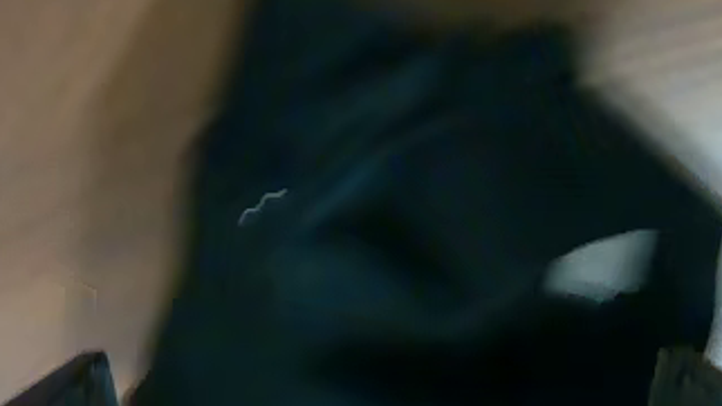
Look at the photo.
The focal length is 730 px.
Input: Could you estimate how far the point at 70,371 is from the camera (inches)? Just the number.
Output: 3.5
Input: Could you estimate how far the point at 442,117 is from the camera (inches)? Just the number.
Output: 11.8
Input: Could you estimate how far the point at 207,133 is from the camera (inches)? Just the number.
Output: 12.1
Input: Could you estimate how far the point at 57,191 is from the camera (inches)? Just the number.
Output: 12.0
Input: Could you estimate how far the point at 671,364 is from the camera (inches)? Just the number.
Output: 3.6
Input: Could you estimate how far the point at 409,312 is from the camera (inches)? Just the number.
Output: 12.2
